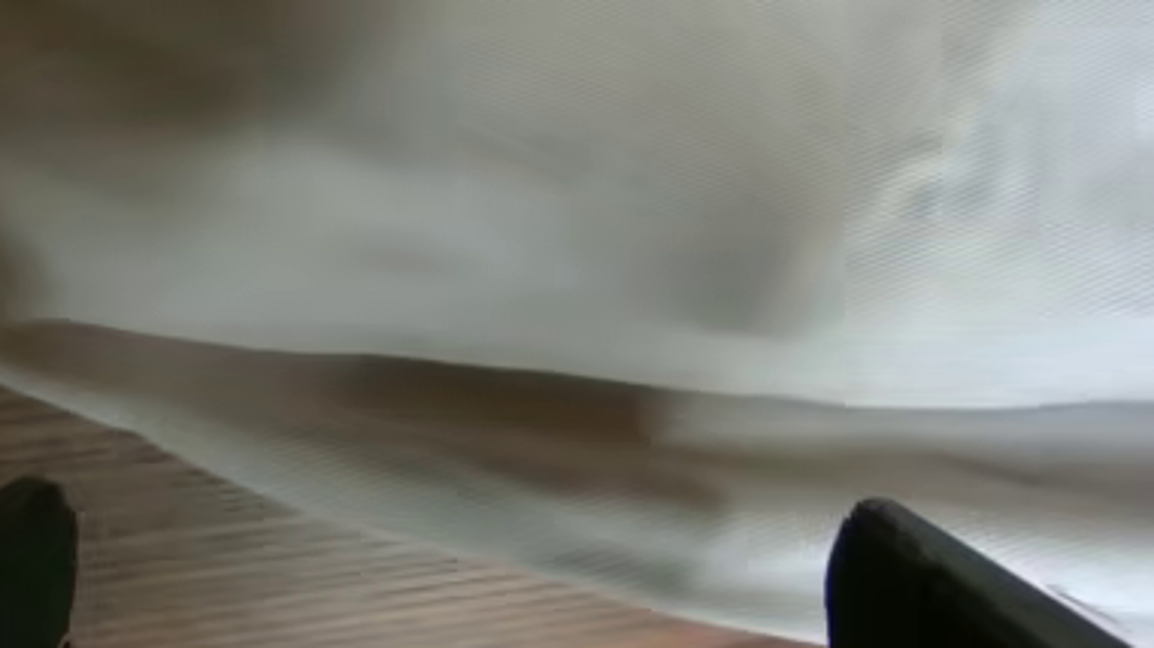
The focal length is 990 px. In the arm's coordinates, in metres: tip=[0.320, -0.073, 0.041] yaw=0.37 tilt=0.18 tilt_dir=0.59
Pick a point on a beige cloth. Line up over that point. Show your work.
Beige cloth: at (716, 31)
Where the gripper would land: (394, 280)
Gap right in the picture ≈ 0.045 m
Gap up in the picture ≈ 0.034 m
Picture right, in the arm's axes = (cos(yaw), sin(yaw)) = (cos(0.37), sin(0.37)) = (0.932, 0.362)
Picture up, in the arm's axes = (-sin(yaw), cos(yaw)) = (-0.362, 0.932)
Move = gap right × picture right + gap up × picture up = 0.045 × (0.932, 0.362) + 0.034 × (-0.362, 0.932) = (0.030, 0.048) m
New position = tip + move = (0.320, -0.073) + (0.030, 0.048) = (0.350, -0.025) m
Distance to move = √(0.030² + 0.048²) = 0.057 m
Lined up before moving (within 0.02 m)? 0.057 ≥ 0.02, so no
